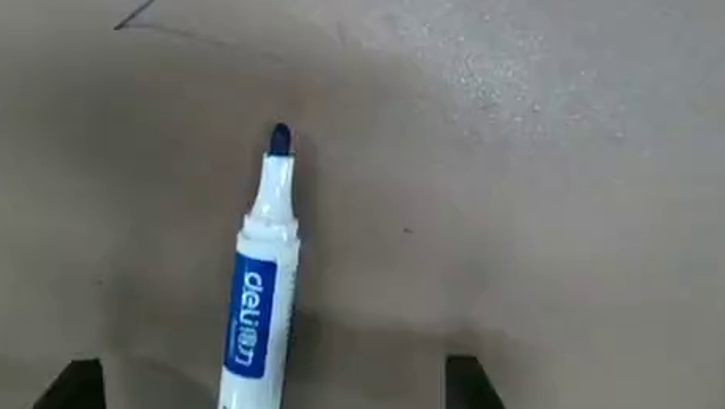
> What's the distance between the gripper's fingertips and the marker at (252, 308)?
roughly 2.6 centimeters
